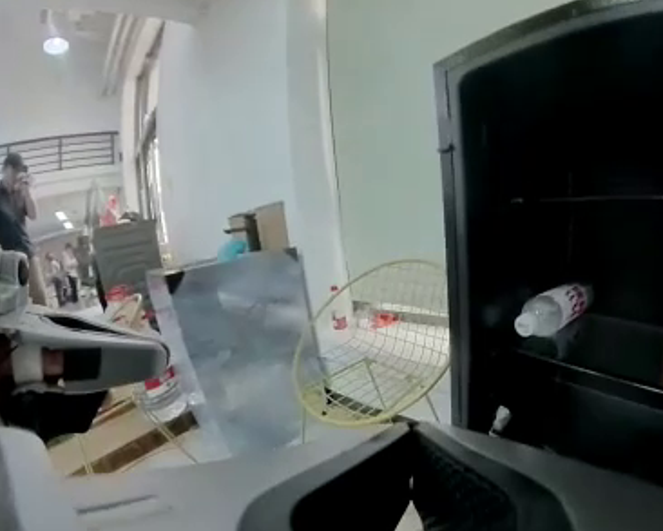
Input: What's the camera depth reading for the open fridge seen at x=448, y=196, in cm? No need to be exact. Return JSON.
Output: {"result_cm": 29}
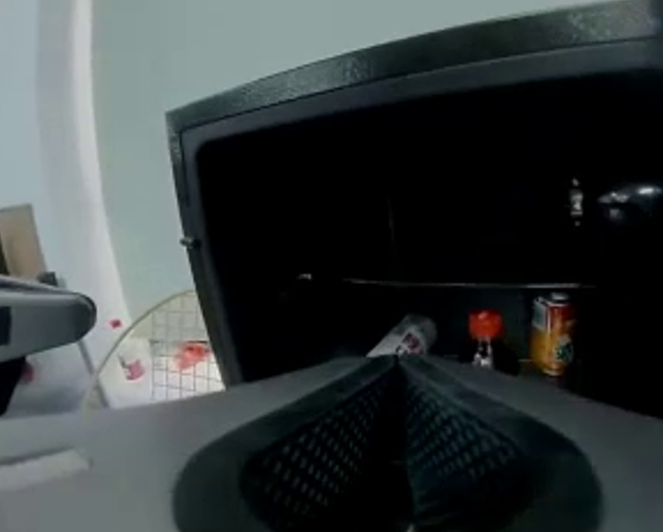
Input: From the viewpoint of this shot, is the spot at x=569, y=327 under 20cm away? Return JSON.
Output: {"result": false}
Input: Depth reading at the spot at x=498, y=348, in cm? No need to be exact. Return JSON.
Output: {"result_cm": 32}
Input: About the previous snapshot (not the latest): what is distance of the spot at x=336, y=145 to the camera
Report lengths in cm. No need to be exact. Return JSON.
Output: {"result_cm": 126}
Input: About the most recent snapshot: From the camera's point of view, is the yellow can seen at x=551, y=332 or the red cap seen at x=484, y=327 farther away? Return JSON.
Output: {"result": "yellow can"}
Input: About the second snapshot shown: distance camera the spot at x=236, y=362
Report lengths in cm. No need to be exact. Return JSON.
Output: {"result_cm": 33}
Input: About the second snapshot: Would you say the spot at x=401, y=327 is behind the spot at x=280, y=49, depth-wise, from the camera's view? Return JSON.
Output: {"result": false}
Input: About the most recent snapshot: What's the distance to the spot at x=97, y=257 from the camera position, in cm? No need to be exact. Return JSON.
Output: {"result_cm": 109}
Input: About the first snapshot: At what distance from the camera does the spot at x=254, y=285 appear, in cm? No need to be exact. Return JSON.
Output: {"result_cm": 107}
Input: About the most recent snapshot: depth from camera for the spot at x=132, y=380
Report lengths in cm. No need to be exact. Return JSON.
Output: {"result_cm": 113}
